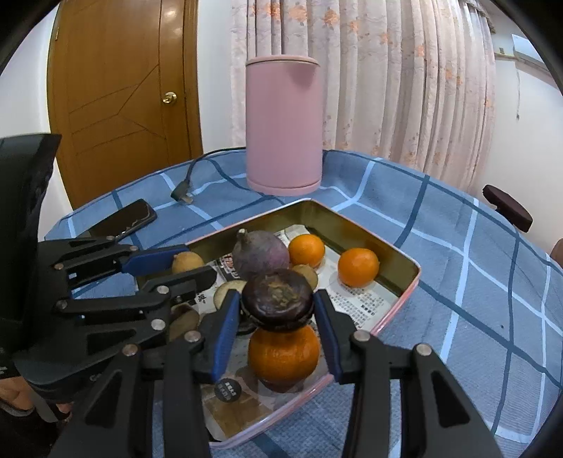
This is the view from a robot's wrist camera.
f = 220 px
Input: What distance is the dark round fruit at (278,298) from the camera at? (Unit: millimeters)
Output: 111 mm
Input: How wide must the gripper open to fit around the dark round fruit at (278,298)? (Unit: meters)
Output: 0.038 m
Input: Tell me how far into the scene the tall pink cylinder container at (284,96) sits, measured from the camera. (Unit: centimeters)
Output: 25.5 cm
